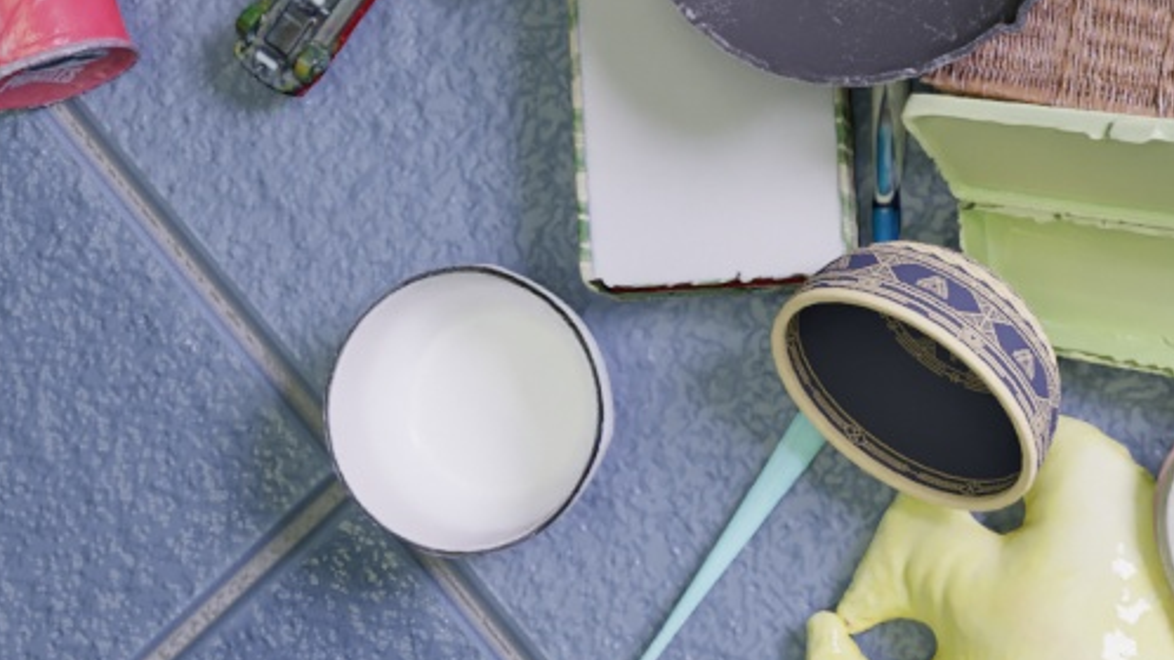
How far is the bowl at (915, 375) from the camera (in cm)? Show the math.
Opposite edges: (777, 372), (1059, 374)
Physical span ≈ 10.8 cm
Span in the image = √((1059 − 777)² + (374 − 372)²) = 282 px
Focal length ≈ 2160 px
Depth = focal length × physical span ÷ span in the image = 2160 × 10.8 ÷ 282 = 82.7 cm
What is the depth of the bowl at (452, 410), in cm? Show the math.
Opposite edges: (469, 265), (469, 554)
Physical span ≈ 11.8 cm
Span in the image = 554 − 265 = 289 px
Depth = focal length × physical span ÷ span in the image = 2160 × 11.8 ÷ 289 = 88.2 cm
